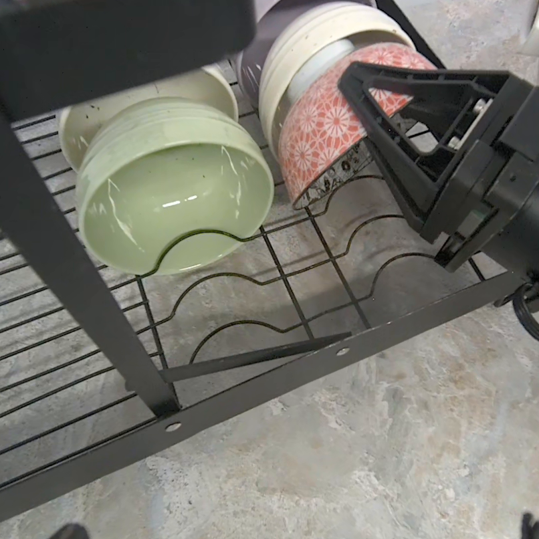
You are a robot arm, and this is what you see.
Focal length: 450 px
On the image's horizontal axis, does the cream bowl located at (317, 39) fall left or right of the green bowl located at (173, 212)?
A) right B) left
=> A
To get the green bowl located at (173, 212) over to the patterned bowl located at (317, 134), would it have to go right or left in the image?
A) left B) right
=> B
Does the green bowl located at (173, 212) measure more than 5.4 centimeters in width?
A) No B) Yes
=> B
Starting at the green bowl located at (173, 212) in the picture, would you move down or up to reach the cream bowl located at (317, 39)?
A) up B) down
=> A
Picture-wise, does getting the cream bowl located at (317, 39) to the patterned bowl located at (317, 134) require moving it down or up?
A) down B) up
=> A
